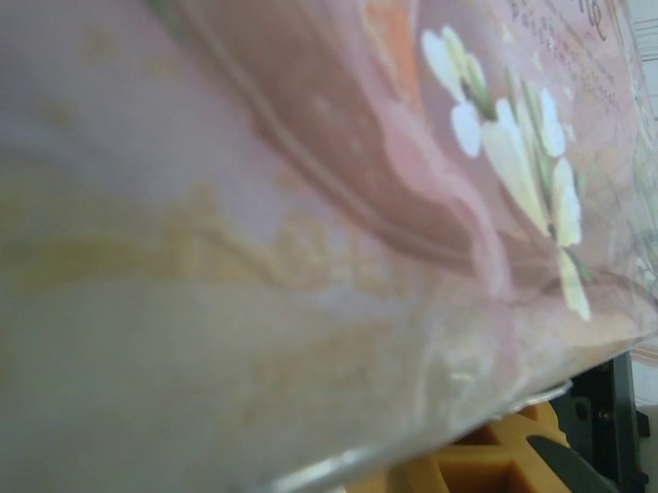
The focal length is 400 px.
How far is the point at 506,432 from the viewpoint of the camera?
6.3cm

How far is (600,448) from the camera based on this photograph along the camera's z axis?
0.120 m

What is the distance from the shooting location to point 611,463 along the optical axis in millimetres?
118

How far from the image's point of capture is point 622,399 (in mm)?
126

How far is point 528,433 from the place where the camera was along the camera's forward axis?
0.208 ft
